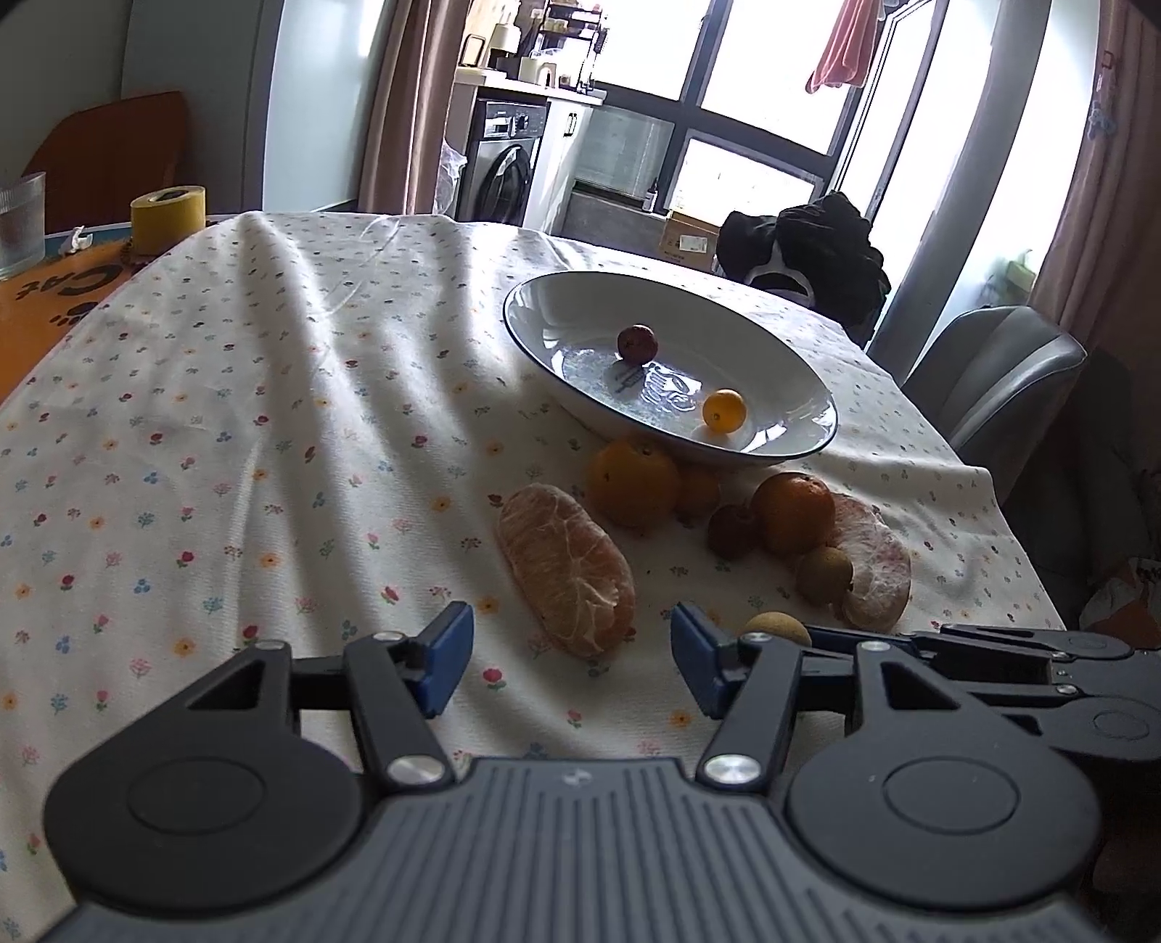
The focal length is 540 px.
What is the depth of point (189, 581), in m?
0.156
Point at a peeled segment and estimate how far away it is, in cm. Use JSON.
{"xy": [567, 570], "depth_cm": 18.9}
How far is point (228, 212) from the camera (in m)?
0.766
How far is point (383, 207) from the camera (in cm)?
109.6
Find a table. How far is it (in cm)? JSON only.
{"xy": [218, 450], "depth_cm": 20.5}
